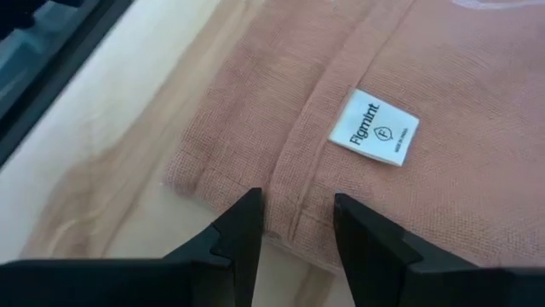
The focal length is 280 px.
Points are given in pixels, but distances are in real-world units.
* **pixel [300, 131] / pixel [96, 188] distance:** 8.6 centimetres
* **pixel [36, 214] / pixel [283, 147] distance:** 10.2 centimetres
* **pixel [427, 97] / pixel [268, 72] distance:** 6.9 centimetres
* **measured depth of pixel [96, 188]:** 11.2 centimetres
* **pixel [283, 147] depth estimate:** 11.1 centimetres
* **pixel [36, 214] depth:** 10.9 centimetres
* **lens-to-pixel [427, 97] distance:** 11.7 centimetres
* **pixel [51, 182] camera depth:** 11.2 centimetres
